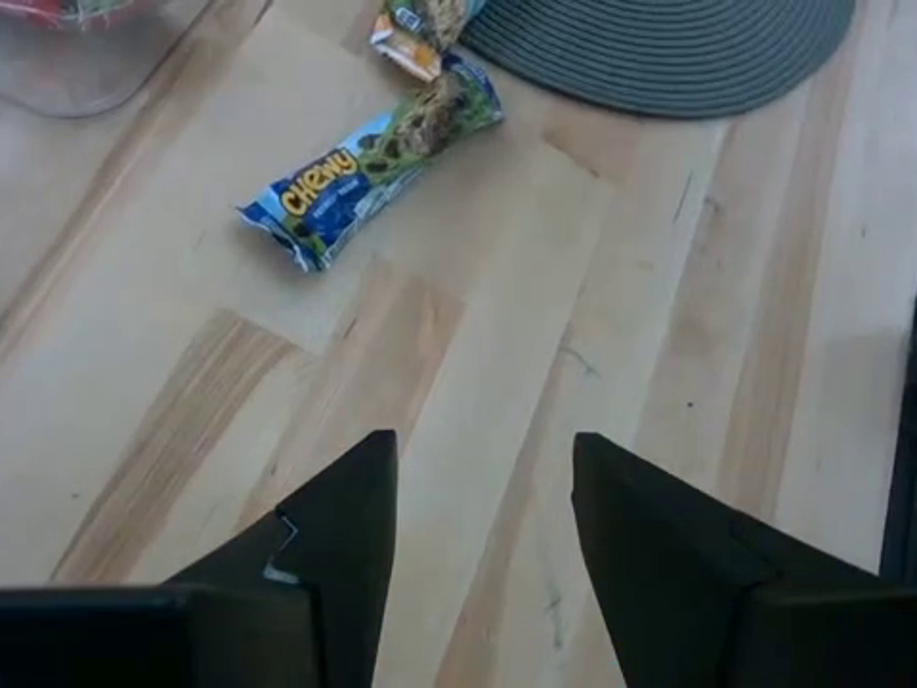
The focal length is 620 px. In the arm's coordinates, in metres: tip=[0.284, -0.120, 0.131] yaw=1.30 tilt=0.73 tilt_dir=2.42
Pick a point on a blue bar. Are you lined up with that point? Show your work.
Blue bar: pixel (369, 165)
Spot straight below the gripper: (329, 499)
Error right in the picture ~ 0.005 m
Error up in the picture ~ 0.126 m
Picture right, in the arm's axes = (cos(yaw), sin(yaw)) = (cos(1.30), sin(1.30)) = (0.267, 0.964)
Picture up, in the arm's axes = (-sin(yaw), cos(yaw)) = (-0.964, 0.267)
Move = error right * picture right + error up * picture up = 0.005 * (0.267, 0.964) + 0.126 * (-0.964, 0.267) = (-0.120, 0.038) m
New position = tip + move = (0.284, -0.120) + (-0.120, 0.038) = (0.164, -0.082) m
Distance to move = sqrt((-0.120)**2 + 0.038**2) = 0.126 m
Lined up (within 0.02 m)? 0.126 >= 0.02, so no
